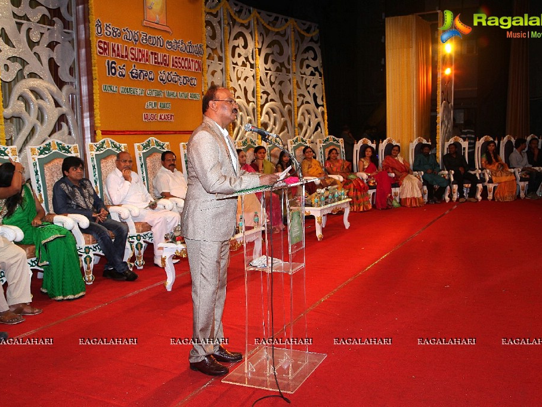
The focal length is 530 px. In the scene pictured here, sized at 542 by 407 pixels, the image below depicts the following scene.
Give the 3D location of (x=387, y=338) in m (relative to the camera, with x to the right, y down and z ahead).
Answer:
(0.67, 0.77, 3.03)

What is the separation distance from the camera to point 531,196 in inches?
338

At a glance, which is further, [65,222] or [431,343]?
[65,222]

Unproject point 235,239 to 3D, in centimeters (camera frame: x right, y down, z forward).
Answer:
(-27, 27, 403)

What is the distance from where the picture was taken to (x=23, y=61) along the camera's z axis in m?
4.85

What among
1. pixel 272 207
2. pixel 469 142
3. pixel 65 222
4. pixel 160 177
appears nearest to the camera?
pixel 272 207

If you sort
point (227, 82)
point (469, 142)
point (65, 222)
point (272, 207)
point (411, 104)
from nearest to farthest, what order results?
point (272, 207) < point (65, 222) < point (227, 82) < point (411, 104) < point (469, 142)

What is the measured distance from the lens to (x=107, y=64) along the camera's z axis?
17.5 ft

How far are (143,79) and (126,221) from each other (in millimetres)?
1884

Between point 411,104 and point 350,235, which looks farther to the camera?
point 411,104

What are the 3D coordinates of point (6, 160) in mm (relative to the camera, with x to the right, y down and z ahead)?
(-2045, -334, 4162)

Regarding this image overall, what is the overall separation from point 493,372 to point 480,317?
0.81 metres

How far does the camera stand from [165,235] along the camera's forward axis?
4.25 m

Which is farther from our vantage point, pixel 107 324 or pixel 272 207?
pixel 107 324

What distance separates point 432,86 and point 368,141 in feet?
11.9

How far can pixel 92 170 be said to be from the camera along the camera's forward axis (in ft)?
15.9

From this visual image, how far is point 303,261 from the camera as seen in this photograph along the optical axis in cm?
265

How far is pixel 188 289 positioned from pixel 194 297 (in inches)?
65.8

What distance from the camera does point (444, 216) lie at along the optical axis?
23.4 feet

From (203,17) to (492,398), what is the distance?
5598mm

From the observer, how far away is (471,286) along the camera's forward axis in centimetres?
399

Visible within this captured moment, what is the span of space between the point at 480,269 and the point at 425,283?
2.22ft

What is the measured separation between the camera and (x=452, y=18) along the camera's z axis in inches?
382
